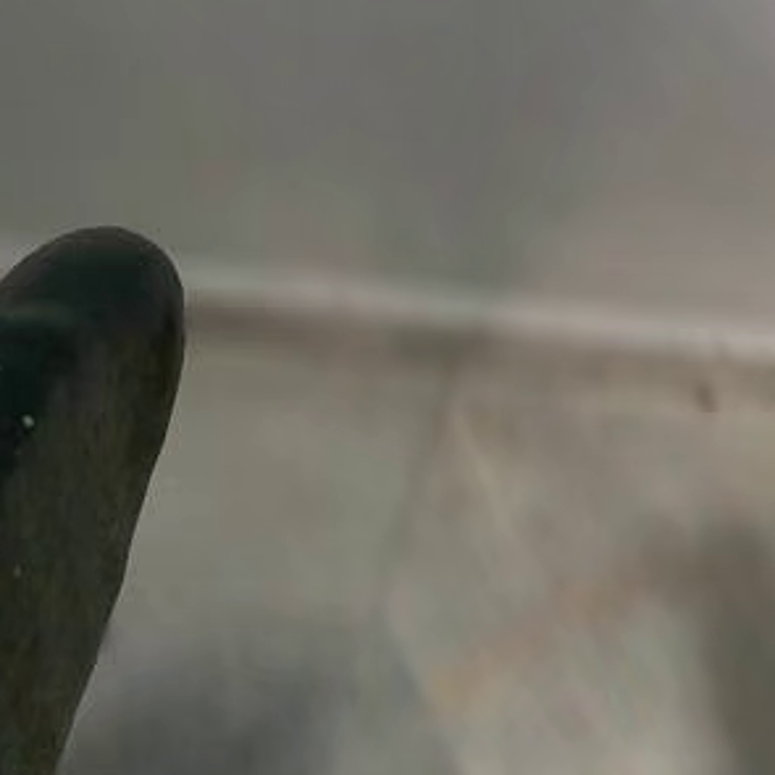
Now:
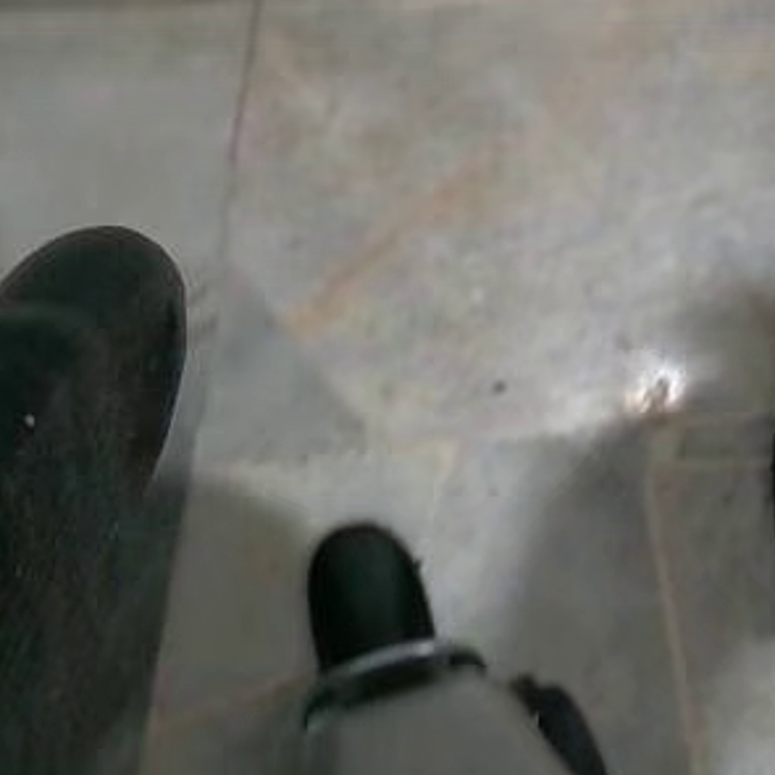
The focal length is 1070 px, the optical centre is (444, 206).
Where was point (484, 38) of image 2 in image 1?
[653, 449]
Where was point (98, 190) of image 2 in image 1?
[276, 528]
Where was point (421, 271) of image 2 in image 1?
[566, 670]
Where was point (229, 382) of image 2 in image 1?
[361, 749]
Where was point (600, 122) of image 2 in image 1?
[755, 549]
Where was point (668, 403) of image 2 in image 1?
out of view
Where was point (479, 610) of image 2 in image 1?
out of view
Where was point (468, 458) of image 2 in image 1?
out of view
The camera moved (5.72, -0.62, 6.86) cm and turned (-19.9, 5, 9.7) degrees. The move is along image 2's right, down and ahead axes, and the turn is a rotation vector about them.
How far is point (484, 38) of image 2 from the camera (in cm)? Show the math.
In image 1: (653, 449)
Lens distortion: small
Corrected for the turn = (653, 449) rotated by (19.9, -5, -9.7) degrees = (561, 44)
Disparity in x = 561 - 484 = 77 px
Pixels from centre = 561 - 444 = 117 px
Depth = (focal length * move right - pixels from centre * move ahead) / disparity = (1070 * 5.72 - 117 * 6.86) / 77 = (6120.4 - 802.62) / 77 = 5317.78 / 77 = 69.1 cm
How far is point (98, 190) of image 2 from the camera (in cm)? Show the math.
In image 1: (276, 528)
Lens distortion: small
Corrected for the turn = (276, 528) rotated by (19.9, -5, -9.7) degrees = (213, 181)
Disparity in x = 213 - 98 = 115 px
Pixels from centre = 213 - 444 = -231 px
Depth = (focal length * move right - pixels from centre * move ahead) / disparity = (1070 * 5.72 - (-231) * 6.86) / 115 = (6120.4 - (-1584.66)) / 115 = 7705.06 / 115 = 67.0 cm
